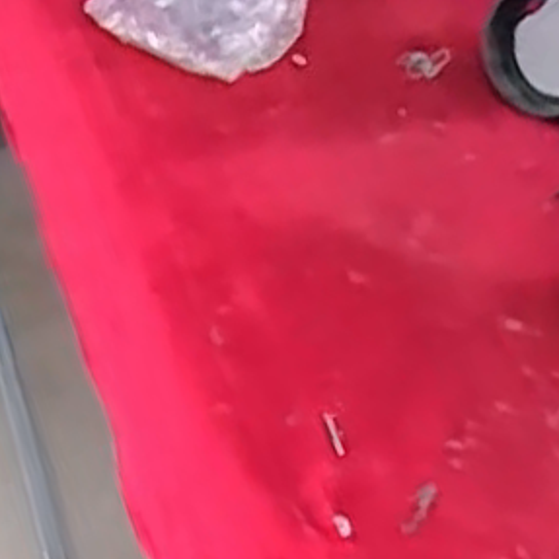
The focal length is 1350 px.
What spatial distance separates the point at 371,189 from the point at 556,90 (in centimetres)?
11.8

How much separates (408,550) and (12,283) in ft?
3.935

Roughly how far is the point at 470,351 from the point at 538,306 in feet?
0.149

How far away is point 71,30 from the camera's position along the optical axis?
749mm

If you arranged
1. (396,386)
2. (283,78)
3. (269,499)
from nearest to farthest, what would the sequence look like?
(269,499) → (396,386) → (283,78)

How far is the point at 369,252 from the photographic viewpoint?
62.7 cm

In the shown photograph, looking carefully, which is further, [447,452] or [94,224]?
[94,224]

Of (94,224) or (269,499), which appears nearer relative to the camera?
(269,499)

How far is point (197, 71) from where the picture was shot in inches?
27.24

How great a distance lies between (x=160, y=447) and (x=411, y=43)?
12.00 inches

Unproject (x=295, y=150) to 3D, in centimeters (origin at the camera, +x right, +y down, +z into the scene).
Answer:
(0.8, -6.4, 67.7)

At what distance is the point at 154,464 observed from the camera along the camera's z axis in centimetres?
57.4

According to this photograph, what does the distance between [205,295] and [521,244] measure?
15.1 centimetres

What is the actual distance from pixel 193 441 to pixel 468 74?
280 millimetres

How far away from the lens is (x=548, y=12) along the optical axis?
2.310 feet

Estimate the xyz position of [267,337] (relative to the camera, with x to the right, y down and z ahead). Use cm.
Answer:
(-0.5, 2.4, 57.4)

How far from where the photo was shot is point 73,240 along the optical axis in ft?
2.319

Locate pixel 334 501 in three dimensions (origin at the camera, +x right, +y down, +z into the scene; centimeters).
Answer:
(2.0, 8.2, 51.9)

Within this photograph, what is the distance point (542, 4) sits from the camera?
70.8 centimetres

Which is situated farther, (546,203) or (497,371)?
(546,203)

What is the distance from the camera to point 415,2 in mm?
796

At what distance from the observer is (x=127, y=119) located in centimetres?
67.4

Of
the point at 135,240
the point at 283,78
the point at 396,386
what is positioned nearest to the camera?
the point at 396,386
